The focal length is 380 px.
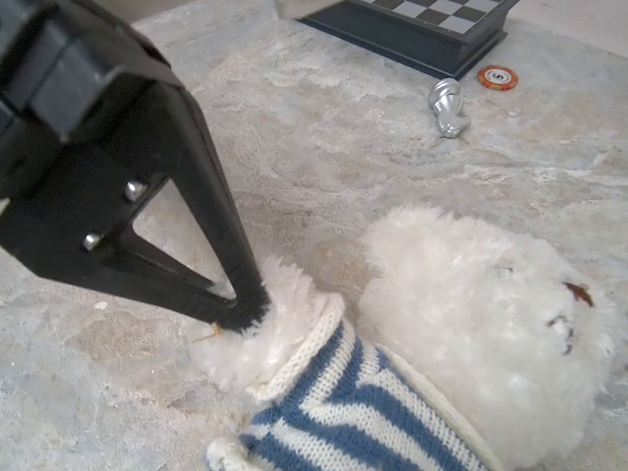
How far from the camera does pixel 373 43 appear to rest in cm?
48.8

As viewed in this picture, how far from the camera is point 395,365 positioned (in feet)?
0.481

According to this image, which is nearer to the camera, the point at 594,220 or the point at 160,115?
the point at 160,115

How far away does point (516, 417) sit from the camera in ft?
0.492

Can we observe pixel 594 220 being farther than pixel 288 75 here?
No

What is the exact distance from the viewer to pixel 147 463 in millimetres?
198

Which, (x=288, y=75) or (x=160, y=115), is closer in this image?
(x=160, y=115)

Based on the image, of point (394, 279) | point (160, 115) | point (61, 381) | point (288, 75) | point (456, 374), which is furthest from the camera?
point (288, 75)

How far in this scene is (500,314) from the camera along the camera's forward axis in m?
0.161

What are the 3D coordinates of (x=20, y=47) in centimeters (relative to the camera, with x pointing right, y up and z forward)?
(-5.8, 3.4, 7.6)

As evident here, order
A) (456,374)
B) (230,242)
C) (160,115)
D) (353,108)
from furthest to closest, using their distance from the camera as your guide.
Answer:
(353,108) → (456,374) → (230,242) → (160,115)

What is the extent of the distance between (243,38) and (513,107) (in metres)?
0.318

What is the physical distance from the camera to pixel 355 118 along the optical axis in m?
0.411

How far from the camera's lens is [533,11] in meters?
0.558

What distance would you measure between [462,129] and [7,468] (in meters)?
0.438

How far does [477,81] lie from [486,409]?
38.5 centimetres

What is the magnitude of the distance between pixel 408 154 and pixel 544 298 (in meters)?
0.238

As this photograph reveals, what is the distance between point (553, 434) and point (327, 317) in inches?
4.12

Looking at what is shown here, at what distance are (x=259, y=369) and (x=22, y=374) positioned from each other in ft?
0.669

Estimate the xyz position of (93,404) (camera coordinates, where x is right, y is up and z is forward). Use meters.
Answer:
(-0.141, -0.101, 0.217)

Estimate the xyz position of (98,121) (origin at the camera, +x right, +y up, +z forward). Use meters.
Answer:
(-0.052, 0.025, 0.091)

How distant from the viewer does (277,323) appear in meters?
0.135

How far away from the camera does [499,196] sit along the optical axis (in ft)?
1.138
